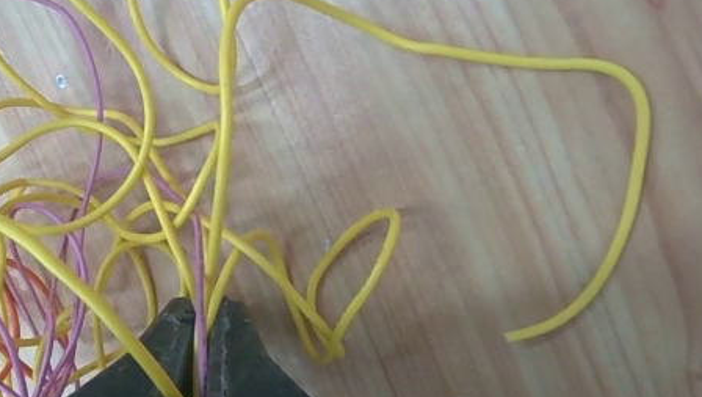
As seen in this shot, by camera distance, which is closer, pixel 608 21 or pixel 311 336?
pixel 608 21

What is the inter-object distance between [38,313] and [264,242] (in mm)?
65

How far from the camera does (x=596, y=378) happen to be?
0.430 feet

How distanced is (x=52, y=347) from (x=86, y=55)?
0.071 m

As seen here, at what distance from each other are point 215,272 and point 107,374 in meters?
0.046

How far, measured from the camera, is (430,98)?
0.424 ft

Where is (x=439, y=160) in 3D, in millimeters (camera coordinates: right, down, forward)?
(16, -7, 131)

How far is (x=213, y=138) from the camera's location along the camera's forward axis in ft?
0.467

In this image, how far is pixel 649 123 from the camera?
0.120 meters

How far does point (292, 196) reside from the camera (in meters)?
0.141

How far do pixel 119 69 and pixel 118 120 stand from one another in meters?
0.011

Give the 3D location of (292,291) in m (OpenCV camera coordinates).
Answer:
(-0.012, 0.019, 0.139)

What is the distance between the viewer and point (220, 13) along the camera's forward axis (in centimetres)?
13.7

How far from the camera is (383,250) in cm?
13.7

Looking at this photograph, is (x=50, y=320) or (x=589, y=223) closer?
(x=589, y=223)

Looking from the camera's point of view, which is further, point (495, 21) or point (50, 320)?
point (50, 320)

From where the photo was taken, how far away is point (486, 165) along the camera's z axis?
0.129 m

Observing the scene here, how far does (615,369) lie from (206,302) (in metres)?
0.078

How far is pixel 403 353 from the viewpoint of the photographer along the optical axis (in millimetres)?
141

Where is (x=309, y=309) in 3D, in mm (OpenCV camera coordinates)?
(-9, 23, 140)

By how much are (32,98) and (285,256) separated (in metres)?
0.073
